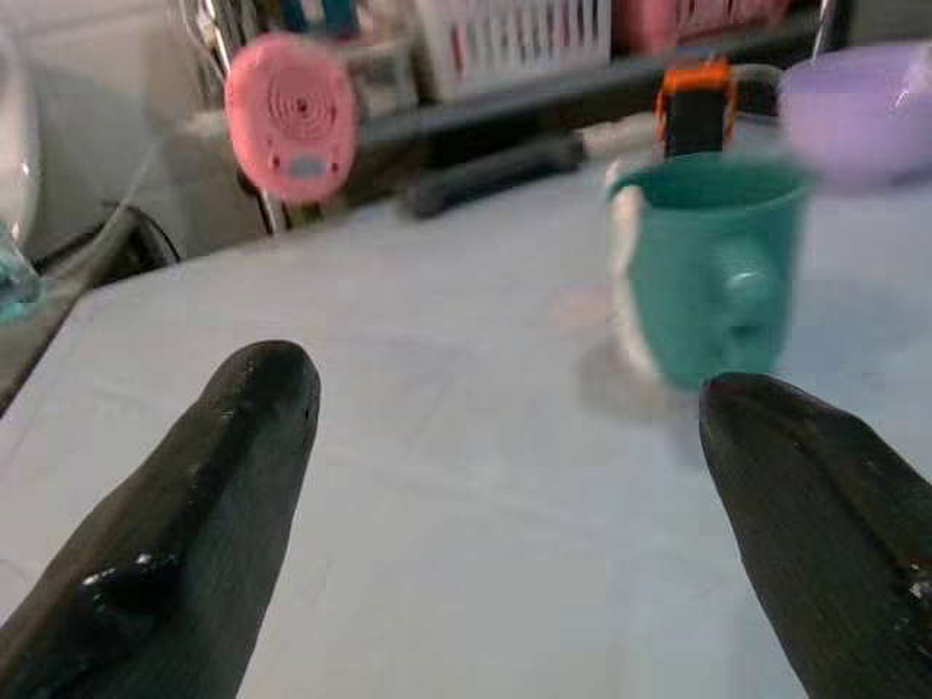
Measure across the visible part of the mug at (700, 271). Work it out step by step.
Actual size ≈ 7.4 cm
Edge pixels: (610, 271), (794, 271)
Size in pixels = 794 − 610 = 184 px
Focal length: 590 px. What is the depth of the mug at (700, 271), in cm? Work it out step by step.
Depth = focal length × actual size / size in pixels = 590 × 7.4 / 184 = 23.7 cm
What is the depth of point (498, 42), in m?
0.62
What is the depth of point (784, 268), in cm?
23.3
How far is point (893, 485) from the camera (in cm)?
6.4
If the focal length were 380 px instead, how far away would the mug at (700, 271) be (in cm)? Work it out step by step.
Depth = focal length × actual size / size in pixels = 380 × 7.4 / 184 = 15.3 cm
